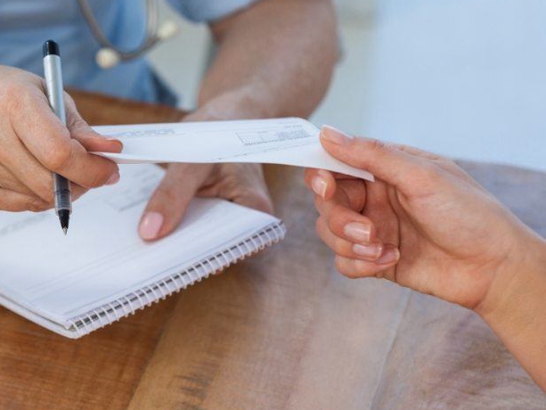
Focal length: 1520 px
What distance is there between the black pen near x=61, y=111 and the spiral notebook near x=87, y=252? Give it in cm. A rough figure will do. Number only. -> 12
Is the black pen at less than 200 centimeters from the camera? Answer yes or no. -> Yes.
distance from camera to the prescription slip? Give it in cm. A rough figure will do. Number only. -> 96
How far back from the lens is the spiral binding wire? Give it in cm. A rough figure will do. Number only. -> 100
